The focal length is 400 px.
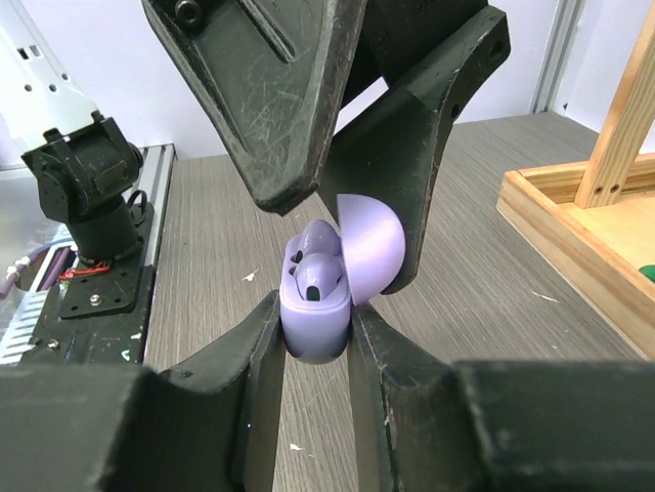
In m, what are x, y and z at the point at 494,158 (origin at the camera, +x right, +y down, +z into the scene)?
(0.264, -0.141, 0.612)

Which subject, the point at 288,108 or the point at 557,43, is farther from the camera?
the point at 557,43

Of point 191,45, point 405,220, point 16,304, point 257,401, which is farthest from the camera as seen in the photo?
point 16,304

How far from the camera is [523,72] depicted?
2.488 ft

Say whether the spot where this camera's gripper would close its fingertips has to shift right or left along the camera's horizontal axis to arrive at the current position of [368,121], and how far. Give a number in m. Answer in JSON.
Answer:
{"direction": "right", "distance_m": 0.021}

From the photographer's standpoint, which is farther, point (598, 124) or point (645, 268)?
point (598, 124)

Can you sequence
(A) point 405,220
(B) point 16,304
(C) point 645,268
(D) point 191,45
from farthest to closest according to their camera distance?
1. (B) point 16,304
2. (C) point 645,268
3. (A) point 405,220
4. (D) point 191,45

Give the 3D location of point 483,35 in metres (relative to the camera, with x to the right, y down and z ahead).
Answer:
(0.060, -0.080, 0.149)

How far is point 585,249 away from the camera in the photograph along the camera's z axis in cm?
36.4

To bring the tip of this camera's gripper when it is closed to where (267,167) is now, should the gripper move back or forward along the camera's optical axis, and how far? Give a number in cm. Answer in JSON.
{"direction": "back", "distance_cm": 6.5}

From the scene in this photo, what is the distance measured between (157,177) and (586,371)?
642 mm

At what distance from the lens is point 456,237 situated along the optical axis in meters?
0.461

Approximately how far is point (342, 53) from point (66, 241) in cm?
51.1

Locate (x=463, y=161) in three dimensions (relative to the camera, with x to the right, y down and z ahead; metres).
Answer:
(0.214, -0.135, 0.607)

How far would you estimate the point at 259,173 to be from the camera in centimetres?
8.5

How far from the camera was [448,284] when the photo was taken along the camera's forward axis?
1.311 ft

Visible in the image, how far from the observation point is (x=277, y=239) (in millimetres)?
472

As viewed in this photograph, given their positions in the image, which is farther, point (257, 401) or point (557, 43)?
point (557, 43)

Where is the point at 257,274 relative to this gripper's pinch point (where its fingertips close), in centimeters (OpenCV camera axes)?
(-6.6, 0.7, 27.6)

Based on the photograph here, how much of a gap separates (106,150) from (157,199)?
18.2 cm

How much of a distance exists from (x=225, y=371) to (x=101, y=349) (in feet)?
1.101

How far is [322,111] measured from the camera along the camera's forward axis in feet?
0.272

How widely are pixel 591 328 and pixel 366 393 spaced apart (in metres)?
0.356

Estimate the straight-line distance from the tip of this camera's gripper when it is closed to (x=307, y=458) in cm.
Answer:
17.5

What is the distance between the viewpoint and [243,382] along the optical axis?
0.230 feet

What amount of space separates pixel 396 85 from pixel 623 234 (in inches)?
16.44

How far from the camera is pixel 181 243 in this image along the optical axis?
473mm
